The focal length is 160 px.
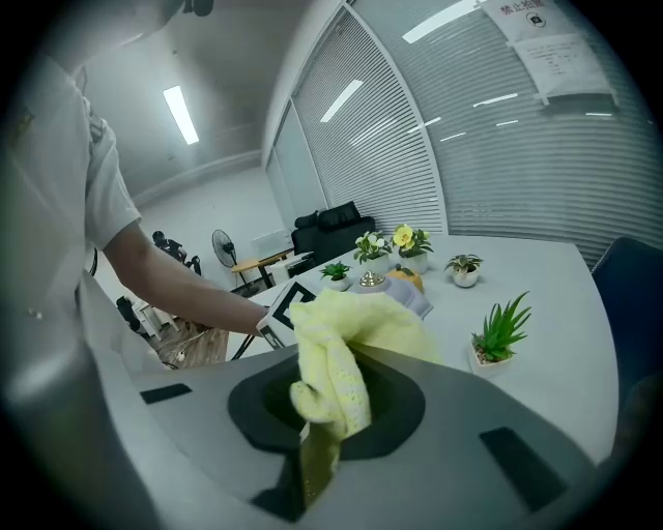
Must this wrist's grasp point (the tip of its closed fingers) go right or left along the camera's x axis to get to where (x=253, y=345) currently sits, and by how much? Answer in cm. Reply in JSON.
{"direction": "left", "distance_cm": 18.7}

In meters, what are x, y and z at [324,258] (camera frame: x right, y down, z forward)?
(-0.036, -0.039, 1.248)

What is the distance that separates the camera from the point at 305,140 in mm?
1382

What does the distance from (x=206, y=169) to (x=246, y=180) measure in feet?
2.991

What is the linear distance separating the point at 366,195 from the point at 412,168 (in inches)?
16.26

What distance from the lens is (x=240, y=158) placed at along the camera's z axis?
8.852ft

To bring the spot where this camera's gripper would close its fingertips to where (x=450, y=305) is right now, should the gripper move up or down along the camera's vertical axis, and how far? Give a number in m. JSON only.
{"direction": "down", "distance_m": 0.039}

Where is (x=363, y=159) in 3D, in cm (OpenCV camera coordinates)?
(23.2, -70.8, 94.5)

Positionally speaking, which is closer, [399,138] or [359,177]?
[399,138]

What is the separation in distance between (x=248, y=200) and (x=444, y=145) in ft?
11.753

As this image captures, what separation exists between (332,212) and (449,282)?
3.300 feet

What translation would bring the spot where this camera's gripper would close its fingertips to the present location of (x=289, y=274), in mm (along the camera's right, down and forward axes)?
(-325, 46, 1176)

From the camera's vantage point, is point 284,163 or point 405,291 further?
point 284,163

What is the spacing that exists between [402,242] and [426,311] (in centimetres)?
34.4

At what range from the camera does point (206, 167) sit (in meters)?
2.460

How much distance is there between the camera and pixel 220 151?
2369mm

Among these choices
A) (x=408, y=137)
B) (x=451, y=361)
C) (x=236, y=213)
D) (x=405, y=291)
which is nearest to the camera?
(x=405, y=291)

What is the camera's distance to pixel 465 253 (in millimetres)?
449

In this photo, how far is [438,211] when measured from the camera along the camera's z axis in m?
0.679

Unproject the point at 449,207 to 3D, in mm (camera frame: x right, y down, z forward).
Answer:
(584, -271, 629)

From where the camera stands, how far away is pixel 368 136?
2.665 ft

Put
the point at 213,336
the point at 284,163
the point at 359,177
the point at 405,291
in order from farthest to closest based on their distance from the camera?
1. the point at 284,163
2. the point at 213,336
3. the point at 359,177
4. the point at 405,291

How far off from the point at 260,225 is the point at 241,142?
1.795m

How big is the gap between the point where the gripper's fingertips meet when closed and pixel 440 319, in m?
0.282

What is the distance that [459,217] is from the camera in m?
0.604

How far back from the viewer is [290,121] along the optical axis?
1.478 metres

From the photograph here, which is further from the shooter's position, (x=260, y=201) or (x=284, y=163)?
(x=260, y=201)
